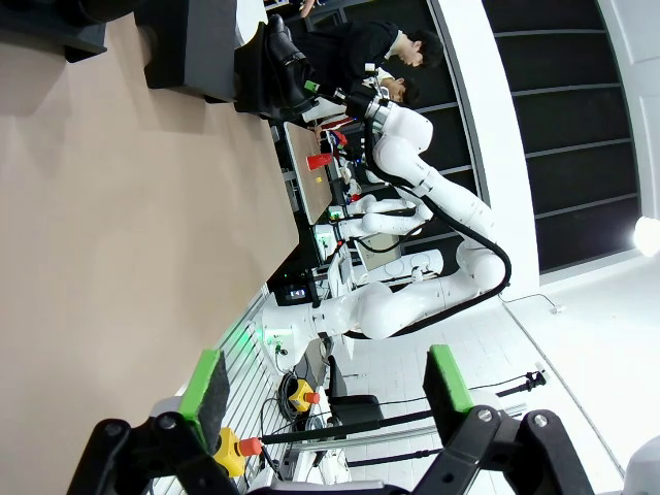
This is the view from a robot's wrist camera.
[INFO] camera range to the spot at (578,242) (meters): 4.184
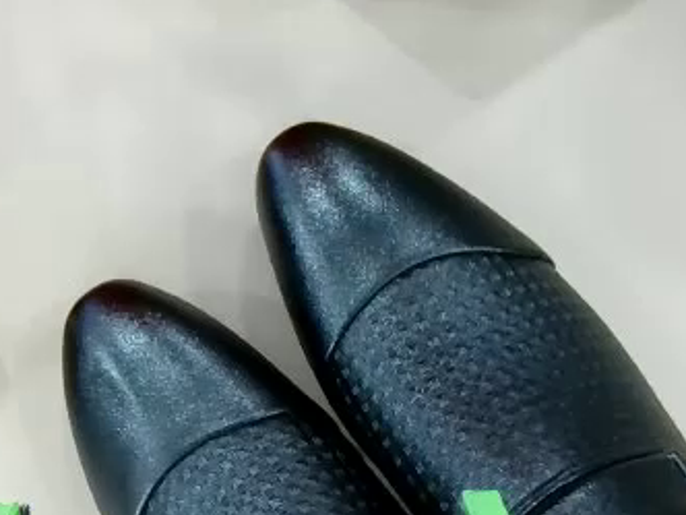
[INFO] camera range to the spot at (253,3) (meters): 0.277
